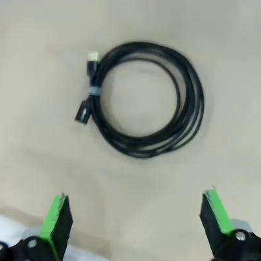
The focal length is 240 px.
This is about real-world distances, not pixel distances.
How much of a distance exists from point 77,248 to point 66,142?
0.603 feet

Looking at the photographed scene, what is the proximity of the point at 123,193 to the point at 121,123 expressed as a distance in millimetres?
104

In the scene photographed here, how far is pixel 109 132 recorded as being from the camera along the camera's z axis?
323 mm

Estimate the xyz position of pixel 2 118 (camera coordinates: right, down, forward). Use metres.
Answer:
(-0.221, -0.021, 0.368)

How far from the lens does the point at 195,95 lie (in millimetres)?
304

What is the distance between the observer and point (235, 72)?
11.58 inches

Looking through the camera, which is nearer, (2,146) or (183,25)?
(183,25)

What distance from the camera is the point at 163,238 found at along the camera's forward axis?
33.7 centimetres

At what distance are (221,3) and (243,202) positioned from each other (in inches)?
11.53

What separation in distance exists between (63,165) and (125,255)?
0.179 m

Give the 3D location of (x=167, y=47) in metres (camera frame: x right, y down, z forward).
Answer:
(0.049, -0.112, 0.301)

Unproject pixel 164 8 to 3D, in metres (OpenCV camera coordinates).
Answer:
(0.047, -0.175, 0.303)

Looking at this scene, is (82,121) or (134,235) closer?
(82,121)

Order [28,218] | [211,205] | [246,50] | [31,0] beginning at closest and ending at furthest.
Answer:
[211,205] → [246,50] → [31,0] → [28,218]

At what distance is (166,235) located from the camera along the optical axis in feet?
1.102

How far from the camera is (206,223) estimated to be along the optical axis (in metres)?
0.123

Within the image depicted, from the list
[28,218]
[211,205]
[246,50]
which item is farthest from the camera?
[28,218]

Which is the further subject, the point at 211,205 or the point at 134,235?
the point at 134,235

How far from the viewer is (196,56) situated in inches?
11.89

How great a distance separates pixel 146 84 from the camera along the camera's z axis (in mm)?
318

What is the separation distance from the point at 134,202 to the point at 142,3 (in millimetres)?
293

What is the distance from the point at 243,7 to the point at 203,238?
35.1 centimetres

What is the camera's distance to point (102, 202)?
348 mm
